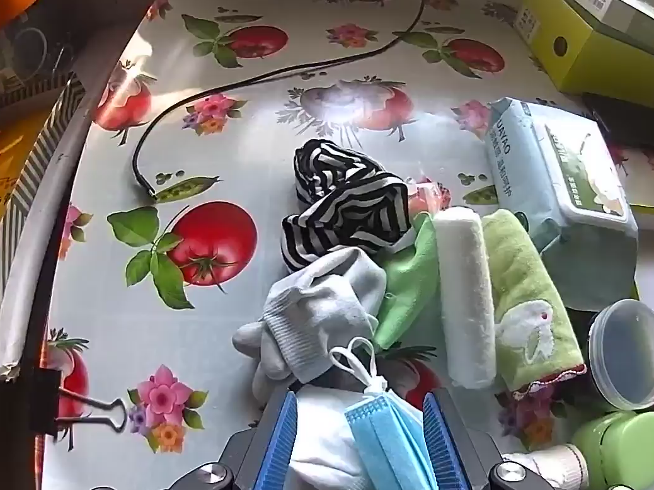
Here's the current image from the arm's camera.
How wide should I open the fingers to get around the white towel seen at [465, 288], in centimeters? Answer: It measures about 2.8 cm.
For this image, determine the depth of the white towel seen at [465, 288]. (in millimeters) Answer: It's roughly 203 mm from the lens.
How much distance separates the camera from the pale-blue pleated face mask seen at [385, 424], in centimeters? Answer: Its depth is about 17.9 cm.
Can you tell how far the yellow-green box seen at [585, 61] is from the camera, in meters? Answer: Roughly 0.311 m from the viewpoint.
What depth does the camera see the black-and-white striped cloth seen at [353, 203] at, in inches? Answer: Roughly 9.2 in from the viewpoint.
